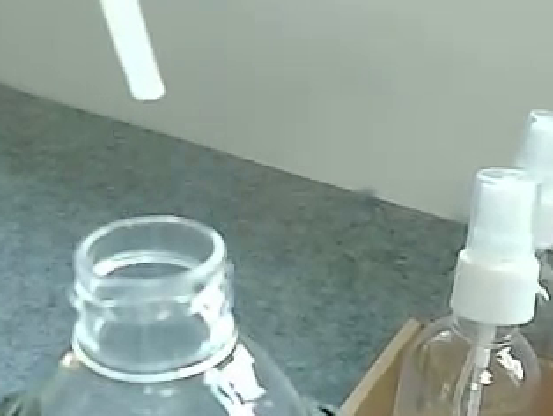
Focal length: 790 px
depth difference (the spot at (263,274) farther than the spot at (312,374)) (cm): 7
straight-line distance the spot at (312,374) to the spot at (391,364) (cm): 6
camera depth of the spot at (242,258) (cm): 46
real distance the spot at (464,260) to the spot at (242,258) (cm): 24
direct distance the spot at (516,392)–the spot at (333,374) (cm): 14
estimated depth of the spot at (516,392) (cm): 25
the spot at (391,364) compared to the spot at (333,374), nearer: spot at (391,364)
